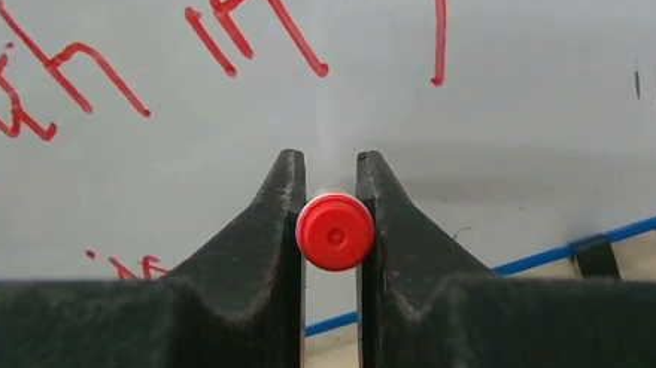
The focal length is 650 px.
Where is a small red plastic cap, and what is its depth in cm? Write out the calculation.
Position in the image: (334, 233)
Edge pixels: (295, 231), (373, 231)
Apparent size = 373 − 295 = 78 px
Real size ≈ 1.1 cm
Distance = focal length × real size / apparent size = 650 × 1.1 / 78 = 9.2 cm
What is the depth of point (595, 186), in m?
0.223
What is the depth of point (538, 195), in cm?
22.5
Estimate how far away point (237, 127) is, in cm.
20.5
